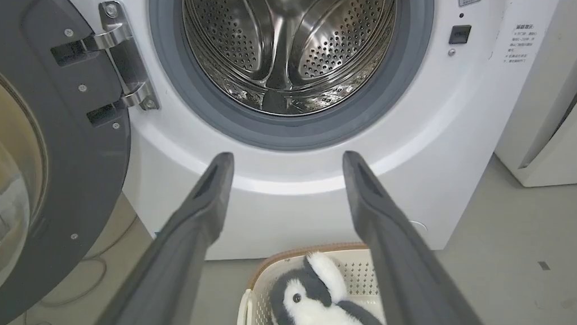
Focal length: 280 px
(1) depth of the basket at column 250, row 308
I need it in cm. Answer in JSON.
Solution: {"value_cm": 44.1}
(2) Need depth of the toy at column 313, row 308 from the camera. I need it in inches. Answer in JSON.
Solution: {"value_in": 17.3}
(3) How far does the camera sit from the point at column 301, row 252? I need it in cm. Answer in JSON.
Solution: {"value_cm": 49.2}
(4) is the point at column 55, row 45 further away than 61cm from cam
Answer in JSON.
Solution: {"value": false}
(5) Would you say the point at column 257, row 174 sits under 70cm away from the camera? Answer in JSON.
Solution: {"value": true}
